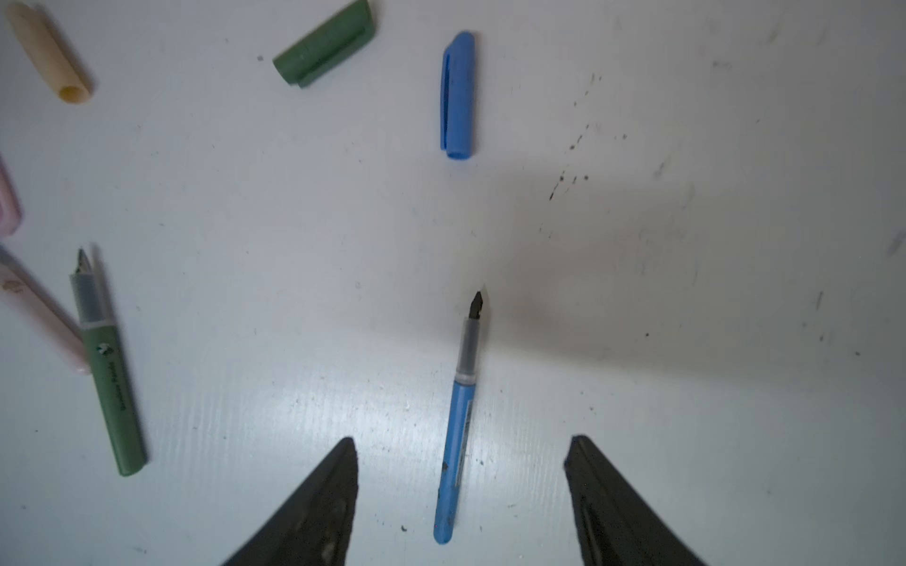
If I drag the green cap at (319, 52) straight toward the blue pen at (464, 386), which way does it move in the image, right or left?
right
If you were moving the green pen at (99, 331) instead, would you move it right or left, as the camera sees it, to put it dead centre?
right
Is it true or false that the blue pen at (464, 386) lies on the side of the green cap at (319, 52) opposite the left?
true
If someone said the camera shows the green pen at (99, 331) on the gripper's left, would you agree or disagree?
agree
